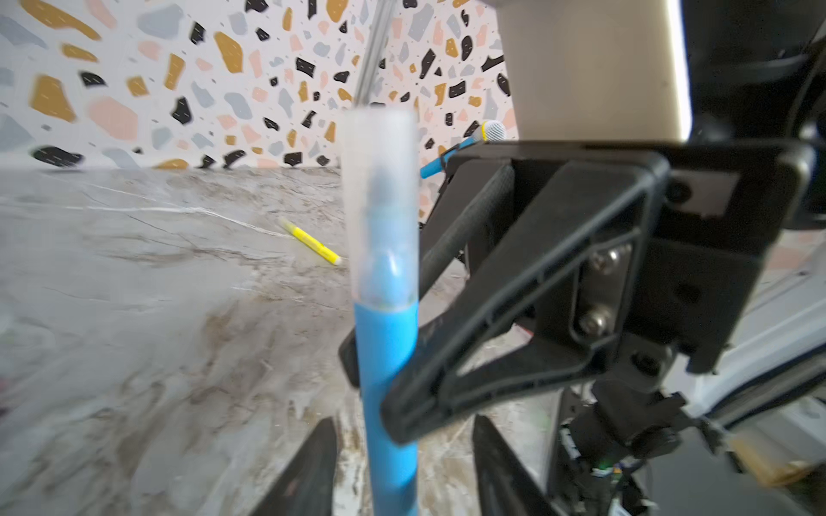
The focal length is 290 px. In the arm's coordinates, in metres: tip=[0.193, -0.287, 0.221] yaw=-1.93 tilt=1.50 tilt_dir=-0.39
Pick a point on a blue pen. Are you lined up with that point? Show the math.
Blue pen: pixel (387, 353)
Where the gripper would land if lowered vertically: (409, 432)
Error right in the picture ~ -0.022 m
Error up in the picture ~ -0.008 m, after correcting for the viewing angle (in raw pixels, the point is above the landing spot)
Picture right, in the arm's axes = (cos(yaw), sin(yaw)) = (cos(-1.93), sin(-1.93)) = (-0.352, -0.936)
Picture up, in the arm's axes = (-sin(yaw), cos(yaw)) = (0.936, -0.352)
Move = error right * picture right + error up * picture up = -0.022 * (-0.352, -0.936) + (-0.008) * (0.936, -0.352) = (0.000, 0.023) m
Goal = tip + move = (0.193, -0.287) + (0.000, 0.023) = (0.193, -0.264) m
Length of the move = sqrt(0.000**2 + 0.023**2) = 0.023 m
Lined up (within 0.02 m)? 0.023 >= 0.02, so no
